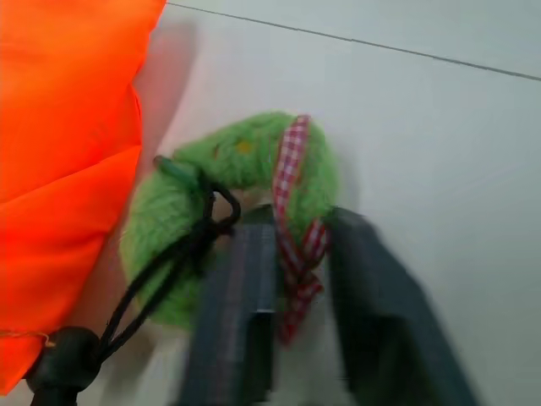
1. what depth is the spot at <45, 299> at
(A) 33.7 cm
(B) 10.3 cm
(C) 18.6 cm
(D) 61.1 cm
(B) 10.3 cm
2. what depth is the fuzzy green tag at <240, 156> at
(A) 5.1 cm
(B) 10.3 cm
(B) 10.3 cm
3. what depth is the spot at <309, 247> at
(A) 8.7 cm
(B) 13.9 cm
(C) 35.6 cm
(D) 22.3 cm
(A) 8.7 cm
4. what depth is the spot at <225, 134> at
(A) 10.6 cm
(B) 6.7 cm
(A) 10.6 cm
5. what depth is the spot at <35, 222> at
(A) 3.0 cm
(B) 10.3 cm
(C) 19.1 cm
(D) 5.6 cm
(B) 10.3 cm
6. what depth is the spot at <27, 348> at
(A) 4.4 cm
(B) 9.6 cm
(B) 9.6 cm
